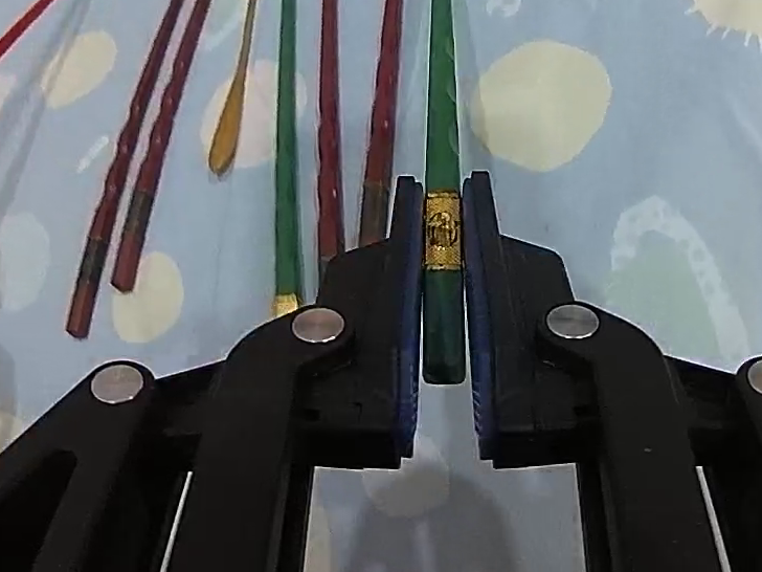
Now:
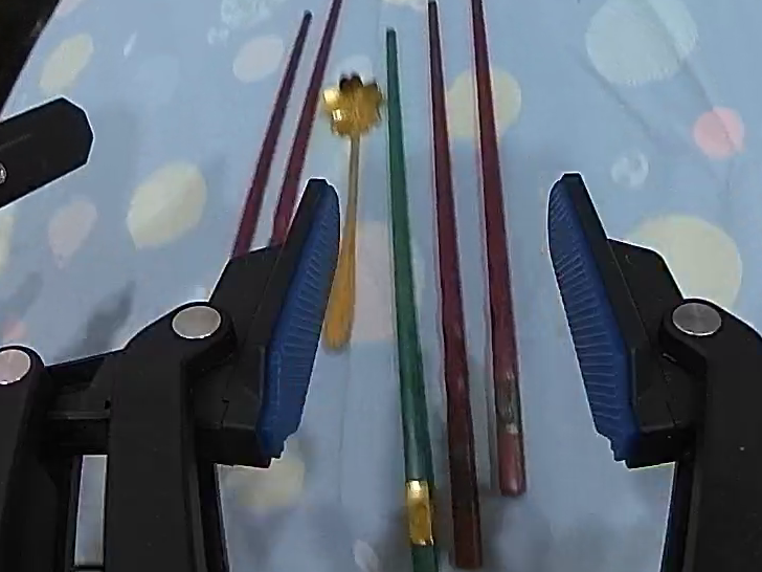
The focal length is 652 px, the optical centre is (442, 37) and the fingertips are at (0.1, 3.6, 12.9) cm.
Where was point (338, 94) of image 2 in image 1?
out of view
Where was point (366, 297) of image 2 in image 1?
[251, 126]
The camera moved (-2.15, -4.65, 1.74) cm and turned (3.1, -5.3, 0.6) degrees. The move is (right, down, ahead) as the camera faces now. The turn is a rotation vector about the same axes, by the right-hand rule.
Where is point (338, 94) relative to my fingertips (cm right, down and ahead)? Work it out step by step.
In image 1: out of view, so can't triangulate
Depth by eye ≈ 28.0 cm
Right of the camera = (x - centre x) × depth / focal length = (338 - 442) × 28.0 / 652 = -4.5 cm
Down from the camera = (y - centre y) × depth / focal length = (94 - 37) × 28.0 / 652 = 2.4 cm
Offset = (right, down, depth) - fingertips = (-4.5, 2.4, 28.0) - (0.1, 3.6, 12.9) = (-4.6, -1.2, 15.1) cm
If I closed now, would that point be between the fingertips? no
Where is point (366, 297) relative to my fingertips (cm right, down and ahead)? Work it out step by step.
In image 1: (251, 126)
Lens distortion: too large to triangulate
Depth by eye ≈ 21.9 cm
Right of the camera ≈ -2.7 cm
Down from the camera ≈ 9.3 cm
Offset = (right, down, depth) - fingertips = (-2.7, 9.3, 21.9) - (0.1, 3.6, 12.9) = (-2.8, 5.7, 9.0) cm
If I closed now, would that point be between the fingertips? no
